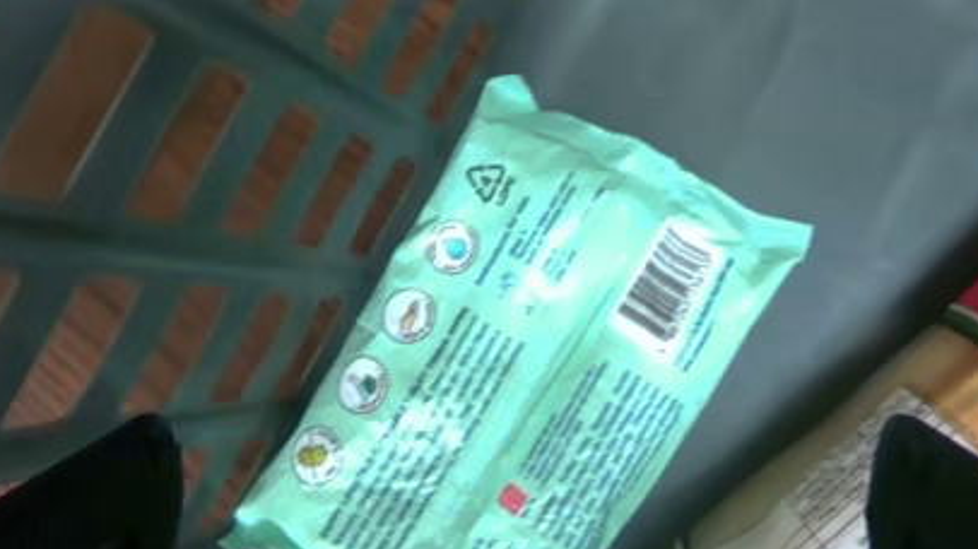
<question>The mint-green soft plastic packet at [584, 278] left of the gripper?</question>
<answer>no</answer>
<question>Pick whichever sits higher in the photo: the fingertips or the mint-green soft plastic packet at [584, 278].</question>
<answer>the mint-green soft plastic packet at [584, 278]</answer>
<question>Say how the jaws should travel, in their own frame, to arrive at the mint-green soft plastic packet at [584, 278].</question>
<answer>right by 1.6 cm, down by 2.5 cm, forward by 7.9 cm</answer>
